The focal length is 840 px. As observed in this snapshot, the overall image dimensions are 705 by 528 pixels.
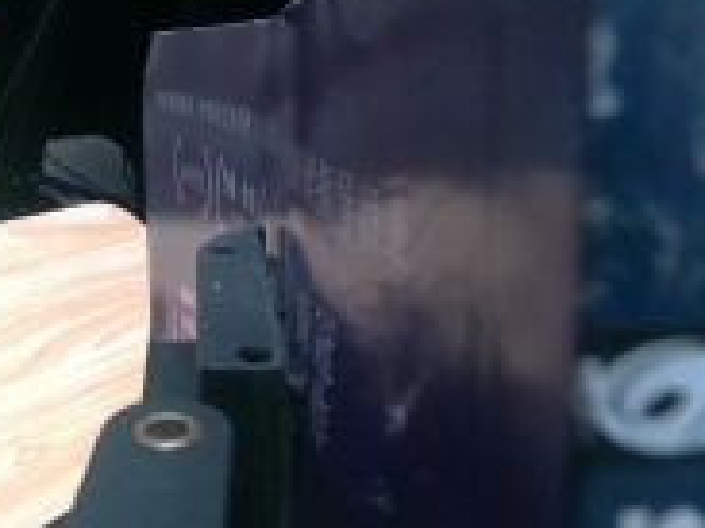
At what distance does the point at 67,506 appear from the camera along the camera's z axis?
405mm

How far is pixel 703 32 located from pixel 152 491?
0.162ft

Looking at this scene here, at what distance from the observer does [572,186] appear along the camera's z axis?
0.146ft

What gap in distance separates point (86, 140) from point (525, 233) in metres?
1.855

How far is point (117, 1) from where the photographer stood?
149.8 centimetres

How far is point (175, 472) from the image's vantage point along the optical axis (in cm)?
6.8

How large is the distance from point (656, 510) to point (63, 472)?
0.423 m

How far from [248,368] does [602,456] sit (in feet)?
0.151

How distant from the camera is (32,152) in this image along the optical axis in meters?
1.564

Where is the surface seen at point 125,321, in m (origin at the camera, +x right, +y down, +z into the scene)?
(-0.154, 0.039, 0.549)

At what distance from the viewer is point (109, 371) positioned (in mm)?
502

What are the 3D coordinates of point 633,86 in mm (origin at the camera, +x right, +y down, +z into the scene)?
(13, -9, 43)

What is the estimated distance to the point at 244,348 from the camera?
8.9 centimetres

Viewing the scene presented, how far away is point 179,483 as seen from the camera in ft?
0.220

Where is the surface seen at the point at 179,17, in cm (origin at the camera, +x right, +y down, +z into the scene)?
(-33.5, -47.4, 156.6)

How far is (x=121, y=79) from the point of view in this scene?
1615 mm
